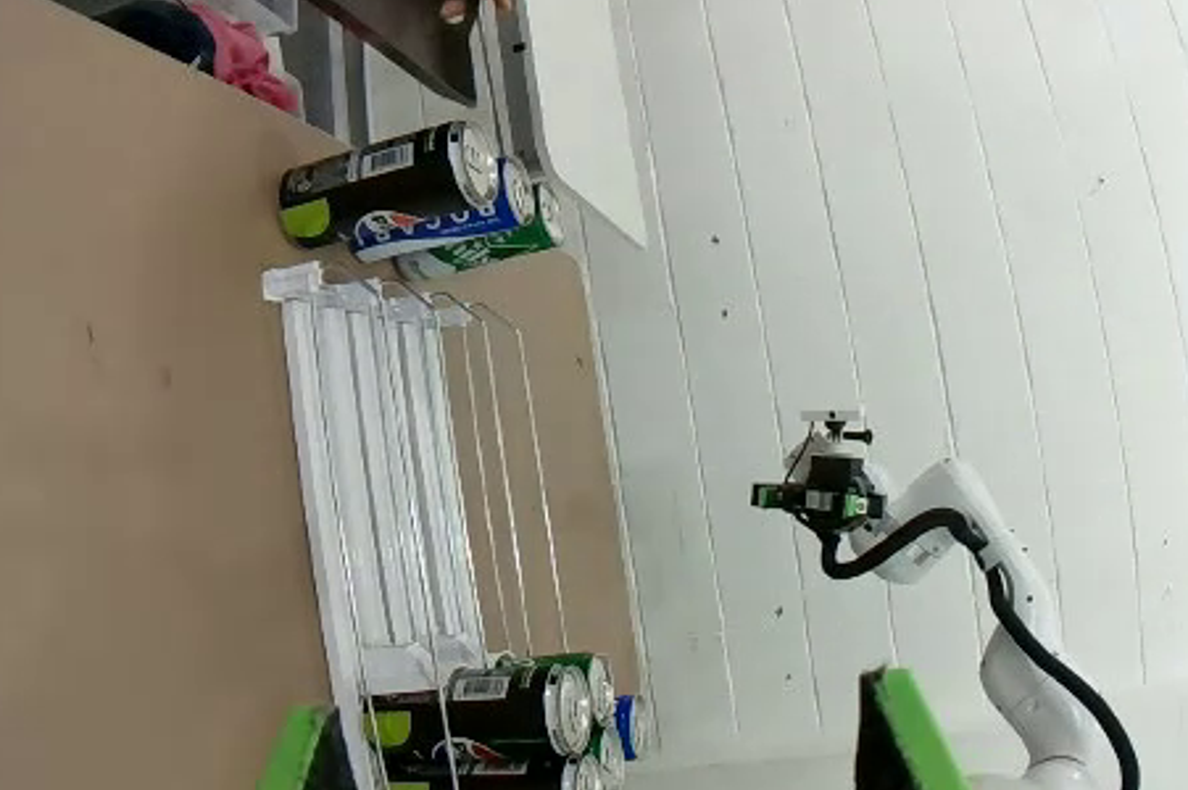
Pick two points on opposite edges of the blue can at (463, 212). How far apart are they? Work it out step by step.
Actual span ≈ 13.6 cm
Edge pixels: (358, 258), (530, 183)
Apparent span = √((530 - 358)² + (258 - 183)²) = 188 px
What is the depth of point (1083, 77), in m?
1.976
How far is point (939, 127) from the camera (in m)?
2.057
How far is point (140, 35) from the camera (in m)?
1.452
